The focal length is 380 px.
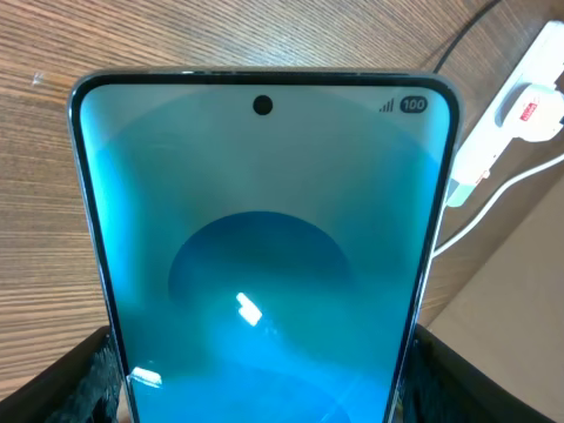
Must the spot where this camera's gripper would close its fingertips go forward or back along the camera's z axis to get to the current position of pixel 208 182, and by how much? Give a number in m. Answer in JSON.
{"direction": "back", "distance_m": 0.020}

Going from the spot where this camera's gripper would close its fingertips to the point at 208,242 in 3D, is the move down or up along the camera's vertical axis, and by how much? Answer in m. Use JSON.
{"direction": "up", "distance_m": 0.027}

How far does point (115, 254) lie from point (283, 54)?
0.189 m

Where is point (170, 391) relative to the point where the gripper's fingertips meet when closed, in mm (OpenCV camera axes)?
(-23, 13, 2)

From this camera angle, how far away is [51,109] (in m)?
0.178

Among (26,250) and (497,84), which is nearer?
(26,250)

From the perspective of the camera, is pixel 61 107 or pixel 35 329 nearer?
pixel 61 107

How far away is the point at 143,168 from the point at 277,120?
2.8cm

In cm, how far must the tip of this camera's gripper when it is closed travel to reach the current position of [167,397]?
2.9

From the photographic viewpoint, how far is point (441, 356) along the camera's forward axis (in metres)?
0.077

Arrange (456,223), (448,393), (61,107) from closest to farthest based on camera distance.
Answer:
(448,393) < (61,107) < (456,223)

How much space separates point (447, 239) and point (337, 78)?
1.885ft

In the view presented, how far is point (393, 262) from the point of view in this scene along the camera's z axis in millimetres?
83

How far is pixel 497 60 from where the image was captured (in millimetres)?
371

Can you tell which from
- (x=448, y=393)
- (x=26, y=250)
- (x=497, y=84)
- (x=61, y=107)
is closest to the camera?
(x=448, y=393)

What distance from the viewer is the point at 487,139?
1.366 feet

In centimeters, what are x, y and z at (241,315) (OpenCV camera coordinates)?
(-1.0, 2.4, 8.8)

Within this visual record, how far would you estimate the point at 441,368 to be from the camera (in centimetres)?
7.4

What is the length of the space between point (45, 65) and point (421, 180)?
172 mm

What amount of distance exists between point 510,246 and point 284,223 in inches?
32.19

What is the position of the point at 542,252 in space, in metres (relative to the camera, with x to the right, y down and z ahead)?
(0.481, 0.075, 0.726)

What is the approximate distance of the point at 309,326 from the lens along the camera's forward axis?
0.090 m

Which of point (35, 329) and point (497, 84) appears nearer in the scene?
point (35, 329)

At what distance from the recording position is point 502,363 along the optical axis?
0.772m

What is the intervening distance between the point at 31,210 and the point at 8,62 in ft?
0.264

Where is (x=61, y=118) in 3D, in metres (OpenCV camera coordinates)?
(-0.110, -0.047, 0.183)

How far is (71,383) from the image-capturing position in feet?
0.217
